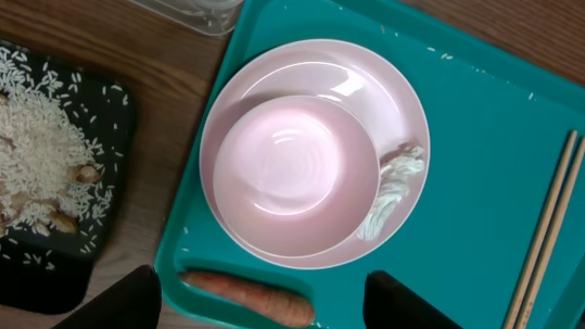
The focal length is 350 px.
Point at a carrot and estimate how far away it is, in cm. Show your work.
Pixel: (245, 295)
Edge pixels: (188, 271), (313, 318)
Size in pixels = sqrt((313 - 188)^2 + (318 - 271)^2) = 134 px
Real size: about 11.7 cm
Distance from the camera = focal length * real size / size in pixels = 350 * 11.7 / 134 = 30.6 cm
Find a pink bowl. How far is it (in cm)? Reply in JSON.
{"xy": [294, 169], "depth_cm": 29.2}
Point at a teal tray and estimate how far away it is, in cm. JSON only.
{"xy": [480, 126], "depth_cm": 31.0}
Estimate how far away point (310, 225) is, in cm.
29.1
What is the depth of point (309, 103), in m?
0.27
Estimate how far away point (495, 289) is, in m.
0.35
